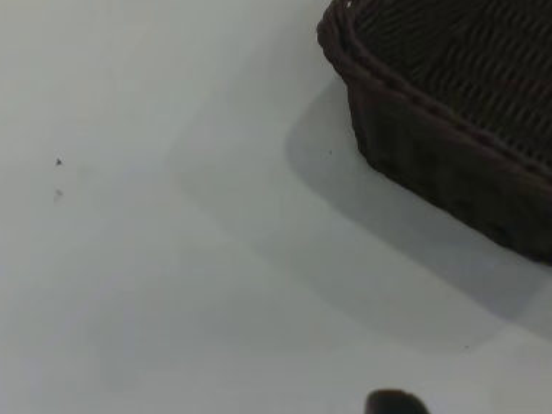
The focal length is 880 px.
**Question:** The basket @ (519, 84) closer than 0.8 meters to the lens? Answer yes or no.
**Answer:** yes

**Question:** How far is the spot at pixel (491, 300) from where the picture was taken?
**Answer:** approx. 0.467 meters

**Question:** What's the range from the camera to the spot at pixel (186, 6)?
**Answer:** approx. 0.562 meters

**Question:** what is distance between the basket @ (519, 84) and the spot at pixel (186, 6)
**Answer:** approx. 0.206 meters

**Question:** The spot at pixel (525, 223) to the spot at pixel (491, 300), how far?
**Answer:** approx. 0.051 meters

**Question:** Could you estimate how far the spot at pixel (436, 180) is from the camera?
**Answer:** approx. 0.459 meters

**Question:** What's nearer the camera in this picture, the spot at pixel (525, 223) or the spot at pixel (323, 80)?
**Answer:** the spot at pixel (525, 223)

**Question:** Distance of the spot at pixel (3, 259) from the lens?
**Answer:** approx. 0.474 meters

